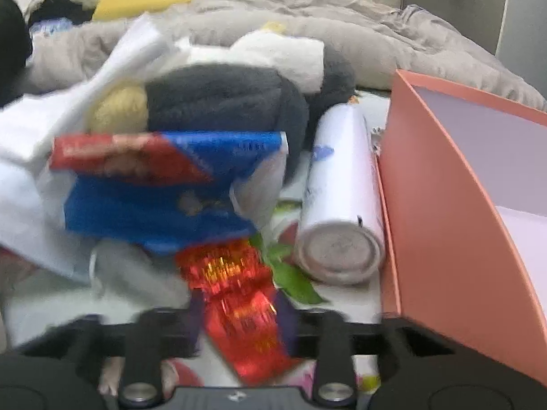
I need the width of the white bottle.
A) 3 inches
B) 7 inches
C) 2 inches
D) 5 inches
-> C)
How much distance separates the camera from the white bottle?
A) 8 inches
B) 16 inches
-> A)
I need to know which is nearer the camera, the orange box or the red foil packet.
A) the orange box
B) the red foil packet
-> A)
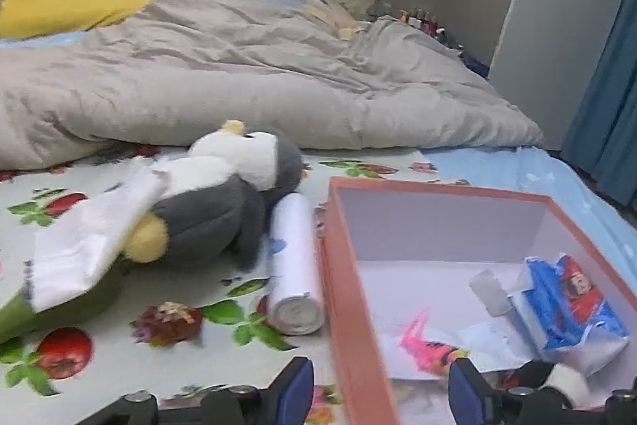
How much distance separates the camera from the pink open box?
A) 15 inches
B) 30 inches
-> A)
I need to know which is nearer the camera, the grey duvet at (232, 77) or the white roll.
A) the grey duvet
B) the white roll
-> B)
